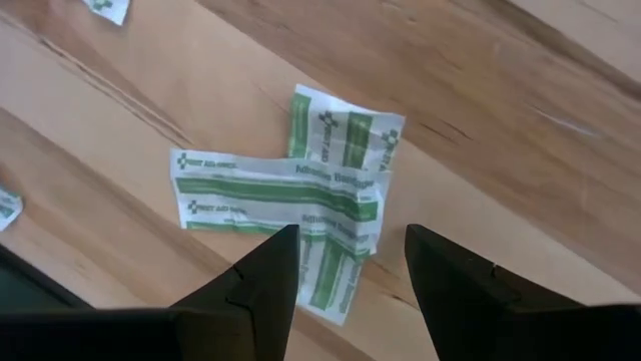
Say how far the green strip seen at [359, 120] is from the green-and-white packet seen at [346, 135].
Around 0.3 inches

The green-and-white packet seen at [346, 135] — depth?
Around 4.1 inches

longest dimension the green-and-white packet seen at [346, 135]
Around 1.4 inches

